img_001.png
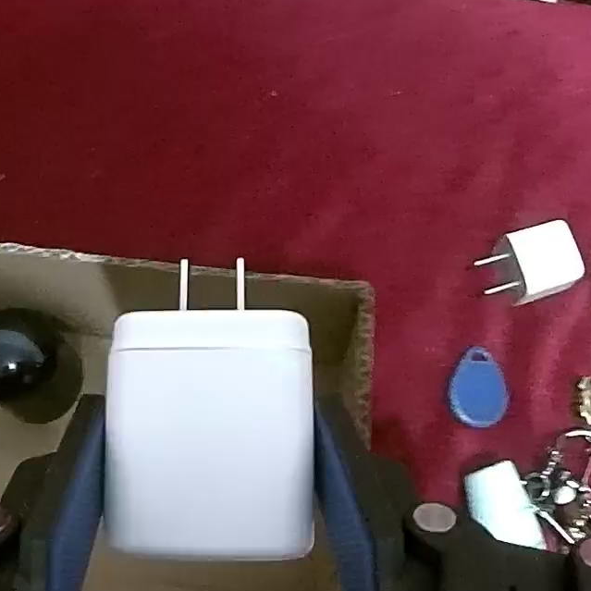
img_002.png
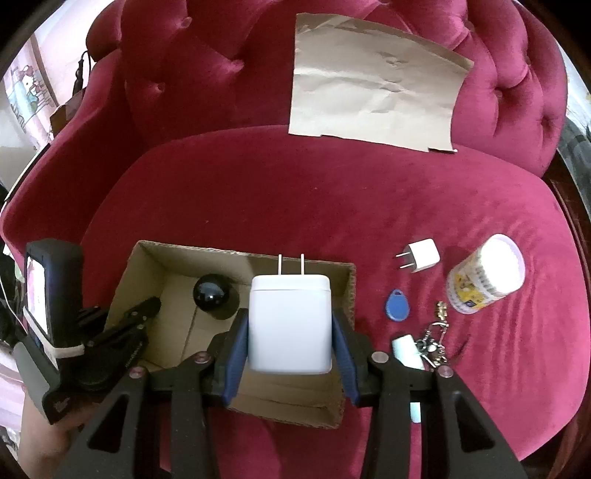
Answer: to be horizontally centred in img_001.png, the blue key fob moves left.
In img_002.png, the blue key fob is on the right.
